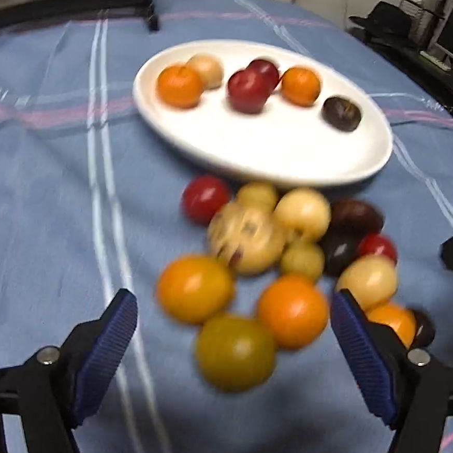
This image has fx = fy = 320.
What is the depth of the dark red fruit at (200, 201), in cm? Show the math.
Actual span ≈ 3.2 cm
Opposite edges: (187, 216), (220, 180)
Span in pixels = sqrt((220 - 187)^2 + (216 - 180)^2) = 49 px
Distance from the camera = focal length * actual span / span in pixels = 320 * 3.2 / 49 = 20.9 cm
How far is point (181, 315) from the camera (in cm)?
14.7
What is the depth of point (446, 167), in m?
0.319
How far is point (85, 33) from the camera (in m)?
0.414
